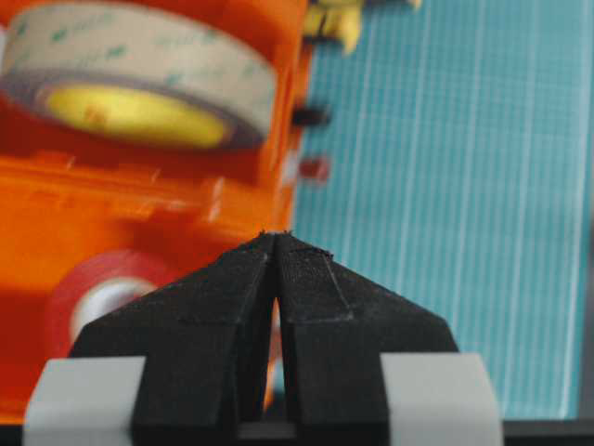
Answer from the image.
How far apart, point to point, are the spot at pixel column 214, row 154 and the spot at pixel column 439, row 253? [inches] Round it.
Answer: 11 in
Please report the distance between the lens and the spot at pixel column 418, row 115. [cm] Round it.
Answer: 56 cm
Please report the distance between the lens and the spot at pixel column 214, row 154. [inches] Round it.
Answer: 12 in
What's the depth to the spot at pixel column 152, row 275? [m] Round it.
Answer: 0.25 m
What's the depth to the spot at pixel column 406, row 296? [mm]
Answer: 531 mm
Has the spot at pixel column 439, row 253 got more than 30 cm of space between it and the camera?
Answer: yes
